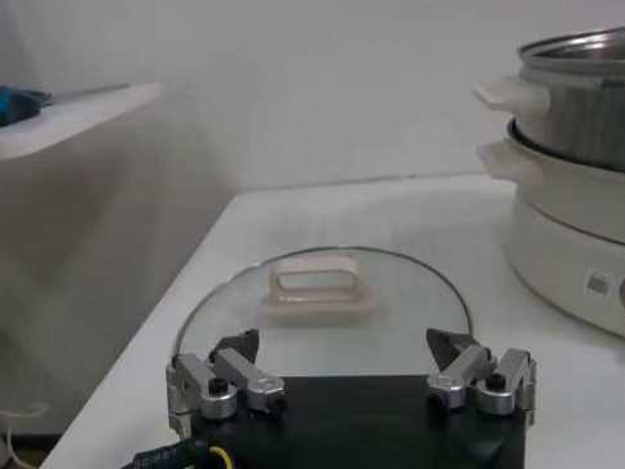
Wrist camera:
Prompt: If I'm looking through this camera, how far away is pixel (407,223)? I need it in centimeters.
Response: Pixel (407,223) sits about 57.9 centimeters away.

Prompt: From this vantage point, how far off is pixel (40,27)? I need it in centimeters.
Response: 69.1 centimeters or so.

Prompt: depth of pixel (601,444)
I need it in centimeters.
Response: Somewhere near 27.0 centimeters.

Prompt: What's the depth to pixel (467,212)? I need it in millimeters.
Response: The depth is 586 millimeters.

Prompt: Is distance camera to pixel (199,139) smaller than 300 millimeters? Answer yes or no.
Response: no

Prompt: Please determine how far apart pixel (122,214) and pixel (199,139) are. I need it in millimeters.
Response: I'd say 227 millimeters.

